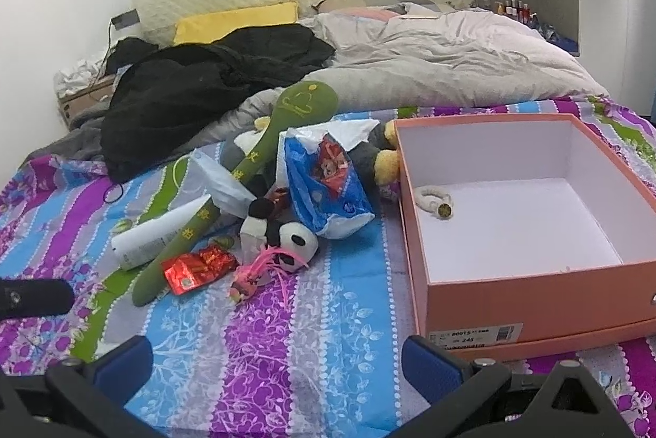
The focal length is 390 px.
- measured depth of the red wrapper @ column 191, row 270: 20.6 inches
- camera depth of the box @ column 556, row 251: 16.6 inches
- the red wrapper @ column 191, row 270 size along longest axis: 3.8 inches
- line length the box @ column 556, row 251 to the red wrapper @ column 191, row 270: 19.6 inches
